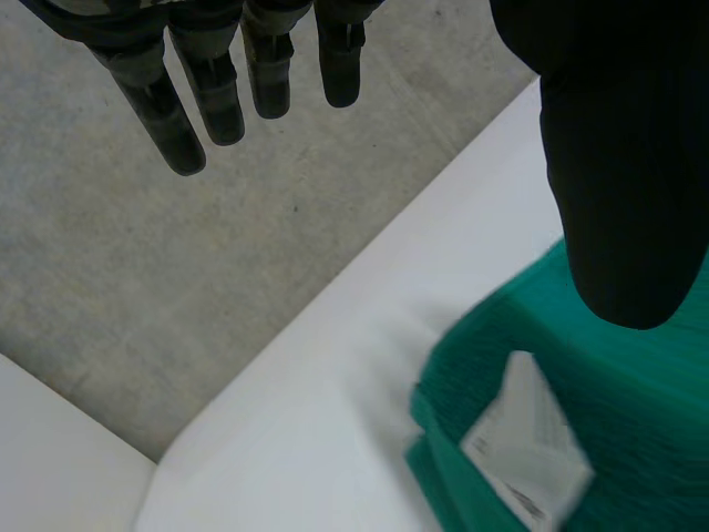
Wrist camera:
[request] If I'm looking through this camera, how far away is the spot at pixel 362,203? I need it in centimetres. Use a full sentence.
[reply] The depth of the spot at pixel 362,203 is 57.2 centimetres.
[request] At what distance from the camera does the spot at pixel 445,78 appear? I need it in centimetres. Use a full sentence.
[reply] In camera coordinates, the spot at pixel 445,78 has a depth of 57.2 centimetres.
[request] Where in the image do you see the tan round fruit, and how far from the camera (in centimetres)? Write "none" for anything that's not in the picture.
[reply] none
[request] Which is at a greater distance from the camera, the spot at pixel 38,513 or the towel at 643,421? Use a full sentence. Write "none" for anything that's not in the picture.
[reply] In this photo, of the spot at pixel 38,513 and the towel at 643,421, the more distant one is the spot at pixel 38,513.
